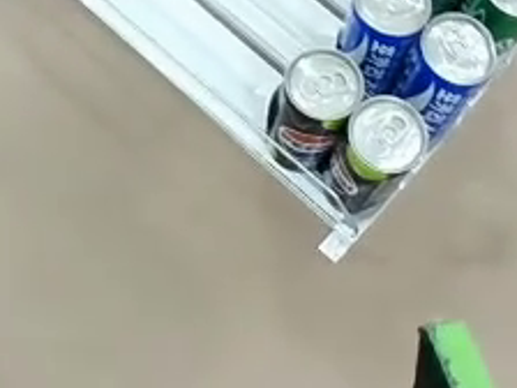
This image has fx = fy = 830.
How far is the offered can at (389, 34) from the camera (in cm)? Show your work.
Real span: about 4.6 cm
Opposite edges: (350, 15), (412, 46)
Apparent span = sqrt((412 - 350)^2 + (46 - 15)^2) = 69 px
Distance = focal length * real span / apparent span = 830 * 4.6 / 69 = 55.3 cm
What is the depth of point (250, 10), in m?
0.691
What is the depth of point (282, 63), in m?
0.672
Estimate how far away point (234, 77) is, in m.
0.667
